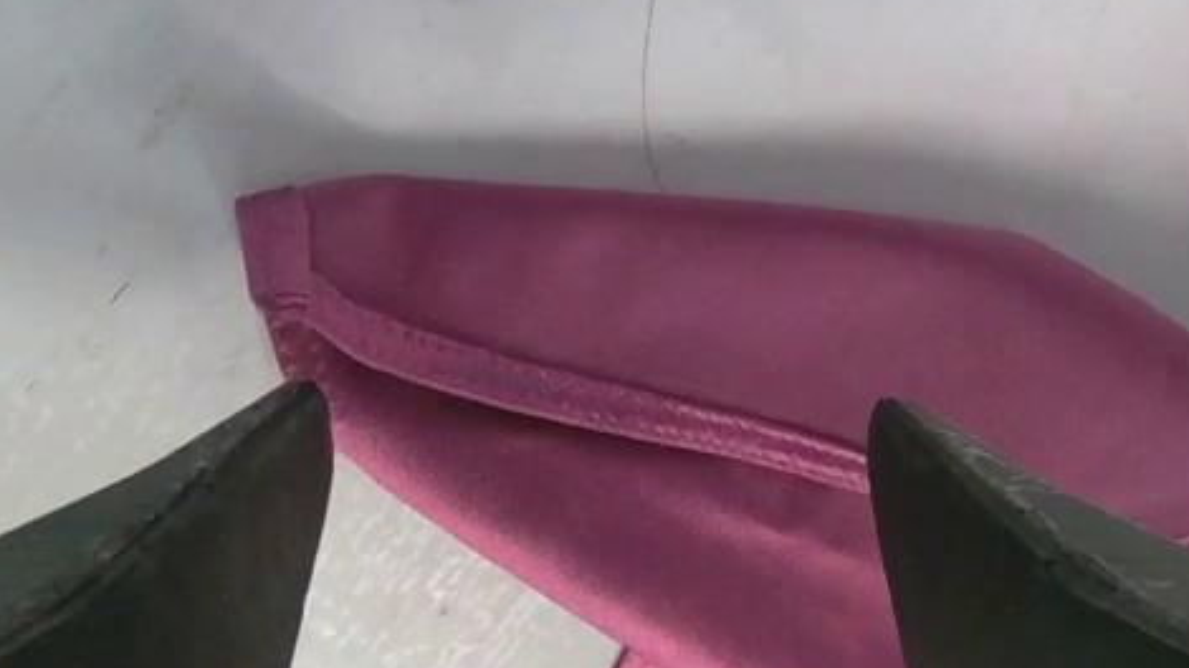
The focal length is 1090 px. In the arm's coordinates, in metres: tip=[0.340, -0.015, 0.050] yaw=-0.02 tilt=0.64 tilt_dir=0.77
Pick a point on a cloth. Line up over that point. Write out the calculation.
Cloth: at (603, 365)
Going straight down, the gripper lands at: (506, 334)
Offset right in the image ≈ 0.017 m
Offset up in the image ≈ -0.010 m
Image right, in the arm's axes = (cos(yaw), sin(yaw)) = (cos(-0.02), sin(-0.02)) = (1.000, -0.020)
Image up, in the arm's axes = (-sin(yaw), cos(yaw)) = (0.020, 1.000)
Move = offset right · image right + offset up · image up = 0.017 · (1.000, -0.020) + (-0.010) · (0.020, 1.000) = (0.017, -0.010) m
New position = tip + move = (0.340, -0.015) + (0.017, -0.010) = (0.357, -0.025) m
Distance to move = √(0.017² + (-0.010)²) = 0.01972 m
Lined up already (within 0.02 m)? 0.01972 < 0.02, so yes
